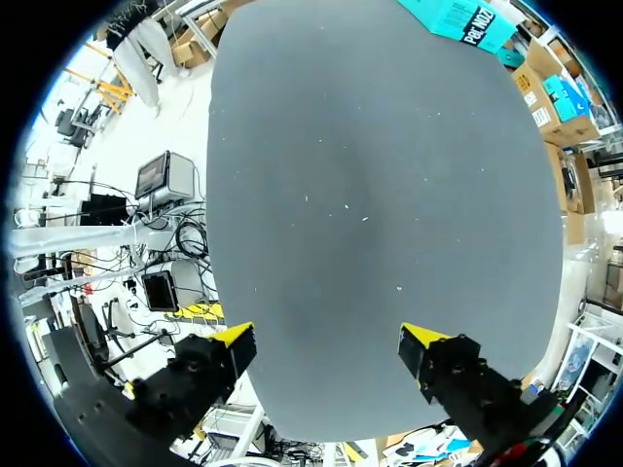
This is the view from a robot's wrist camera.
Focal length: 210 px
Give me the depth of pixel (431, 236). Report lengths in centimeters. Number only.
23.6

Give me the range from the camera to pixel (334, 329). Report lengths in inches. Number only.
9.9

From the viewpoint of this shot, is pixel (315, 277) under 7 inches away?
no

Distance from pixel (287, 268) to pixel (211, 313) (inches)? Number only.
42.9

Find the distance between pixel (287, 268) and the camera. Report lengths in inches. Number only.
9.9

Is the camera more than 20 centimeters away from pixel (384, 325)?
yes

